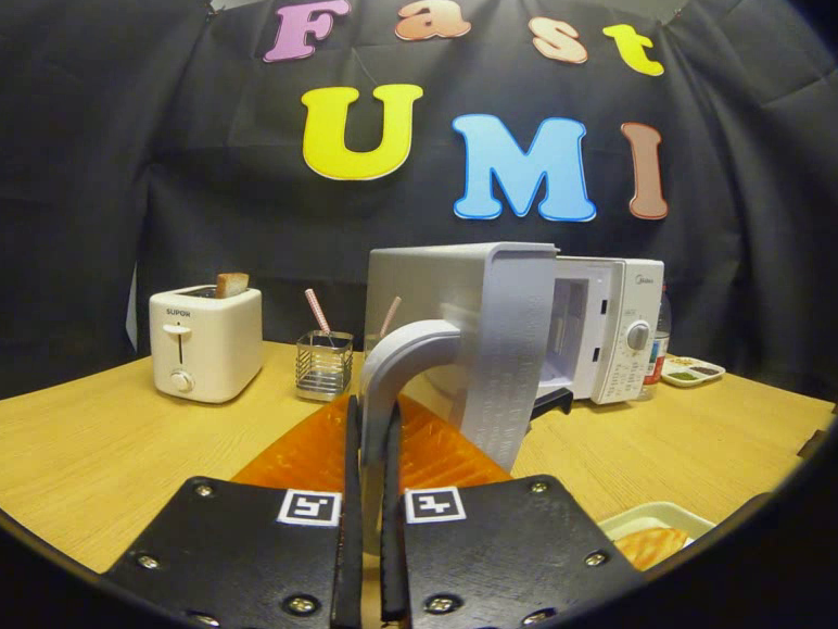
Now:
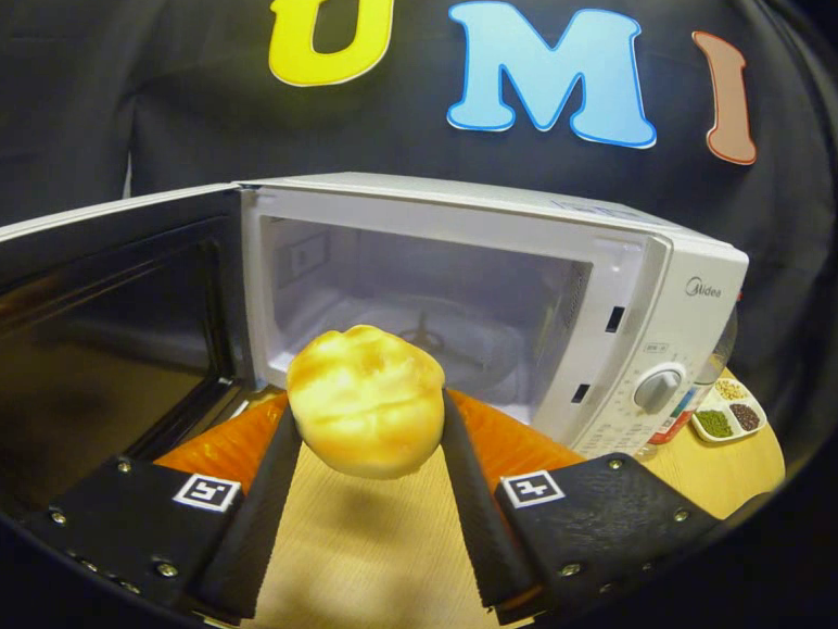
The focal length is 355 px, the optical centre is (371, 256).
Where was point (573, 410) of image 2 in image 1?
[595, 366]
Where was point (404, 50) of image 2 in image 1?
[419, 153]
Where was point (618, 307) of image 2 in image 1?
[604, 300]
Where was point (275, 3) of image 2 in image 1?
[305, 97]
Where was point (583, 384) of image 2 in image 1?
[596, 348]
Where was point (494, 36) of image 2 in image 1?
[485, 145]
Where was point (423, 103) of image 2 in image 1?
[435, 198]
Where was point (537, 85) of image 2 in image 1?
[516, 182]
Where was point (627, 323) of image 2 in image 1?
[611, 307]
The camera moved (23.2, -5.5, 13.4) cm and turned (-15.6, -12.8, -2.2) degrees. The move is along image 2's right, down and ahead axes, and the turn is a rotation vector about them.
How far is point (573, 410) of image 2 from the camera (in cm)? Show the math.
Match in image 1: (595, 366)
Lens distortion: too large to triangulate
Depth ≈ 22.5 cm
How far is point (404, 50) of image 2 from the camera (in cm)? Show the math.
Match in image 1: (419, 153)
Lens distortion: too large to triangulate
Depth ≈ 51.6 cm
